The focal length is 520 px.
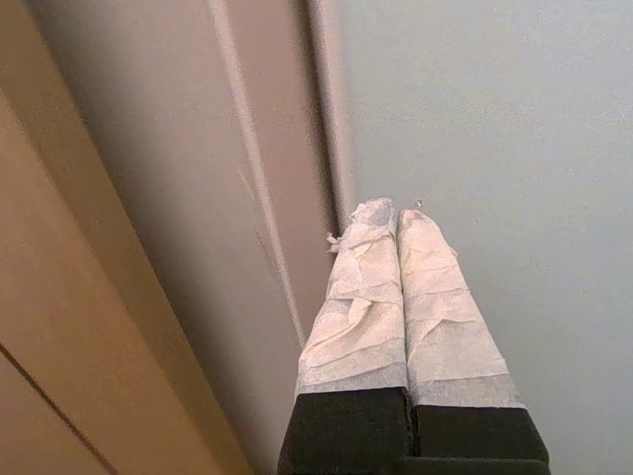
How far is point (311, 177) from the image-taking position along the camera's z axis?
0.43 meters

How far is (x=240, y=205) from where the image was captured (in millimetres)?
454

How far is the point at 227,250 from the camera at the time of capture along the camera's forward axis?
49.5 centimetres

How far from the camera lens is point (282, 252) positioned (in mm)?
486

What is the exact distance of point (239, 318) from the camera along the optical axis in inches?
22.31

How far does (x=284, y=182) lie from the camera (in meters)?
0.43

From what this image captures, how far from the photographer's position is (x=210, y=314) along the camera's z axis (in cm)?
57.0
